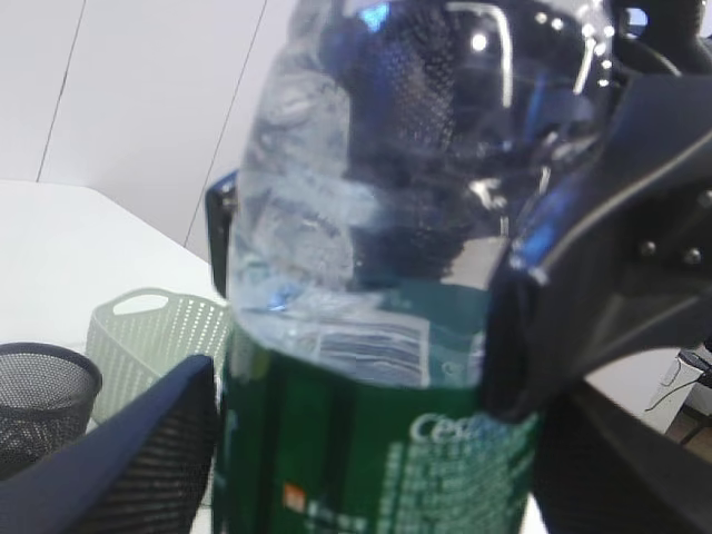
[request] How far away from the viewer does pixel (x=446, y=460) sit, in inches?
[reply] 3.1 in
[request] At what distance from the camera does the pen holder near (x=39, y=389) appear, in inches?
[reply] 15.6 in
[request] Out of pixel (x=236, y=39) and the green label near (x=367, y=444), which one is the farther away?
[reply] pixel (x=236, y=39)
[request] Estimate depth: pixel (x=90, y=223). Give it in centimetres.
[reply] 90.0 cm
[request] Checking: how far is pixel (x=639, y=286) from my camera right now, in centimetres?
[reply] 11.2 cm
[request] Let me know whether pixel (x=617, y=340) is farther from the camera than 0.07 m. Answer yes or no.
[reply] yes
